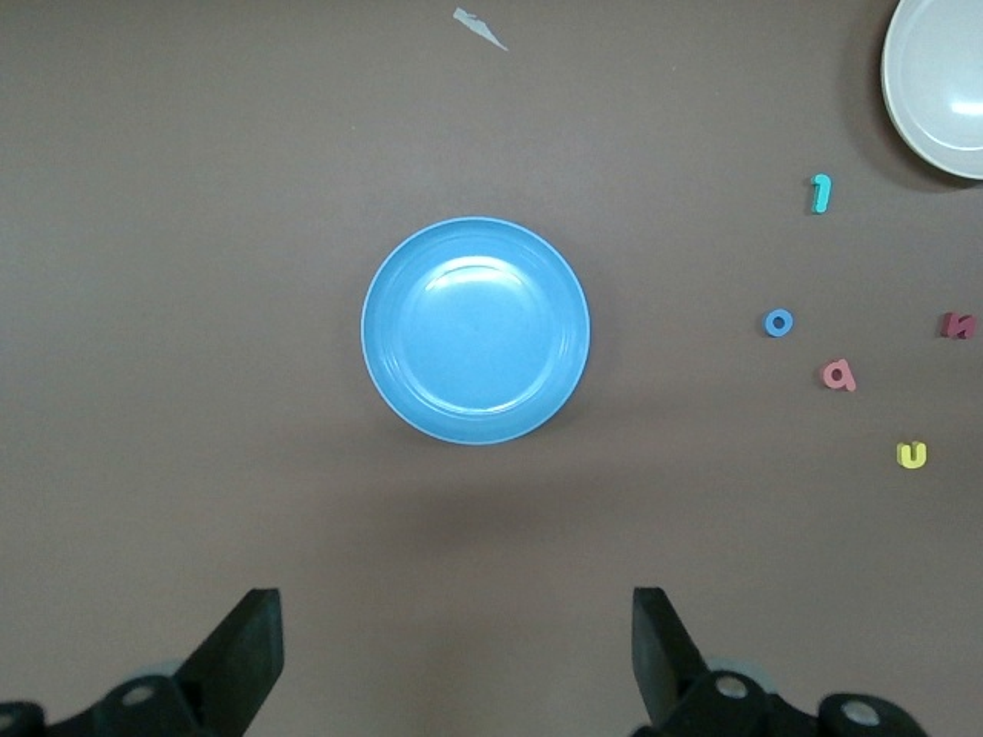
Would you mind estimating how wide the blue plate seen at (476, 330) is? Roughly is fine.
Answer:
20 cm
